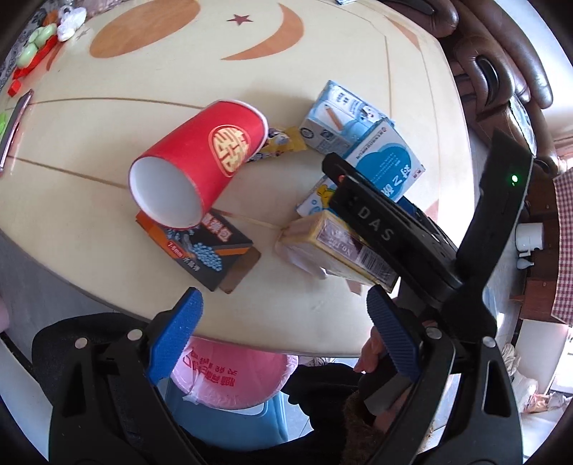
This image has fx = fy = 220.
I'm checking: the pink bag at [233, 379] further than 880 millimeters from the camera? No.
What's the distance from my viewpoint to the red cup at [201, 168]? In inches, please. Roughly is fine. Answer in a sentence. The red cup at [201, 168] is at a depth of 4 inches.
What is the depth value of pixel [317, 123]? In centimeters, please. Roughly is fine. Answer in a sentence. Pixel [317, 123] has a depth from the camera of 17 centimeters.
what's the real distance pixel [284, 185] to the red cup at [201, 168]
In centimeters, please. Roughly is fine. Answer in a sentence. From pixel [284, 185] to the red cup at [201, 168] it is 11 centimeters.
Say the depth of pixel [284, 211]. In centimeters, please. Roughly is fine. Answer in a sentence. In this image, the depth of pixel [284, 211] is roughly 20 centimeters.
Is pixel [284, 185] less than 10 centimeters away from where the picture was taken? No.
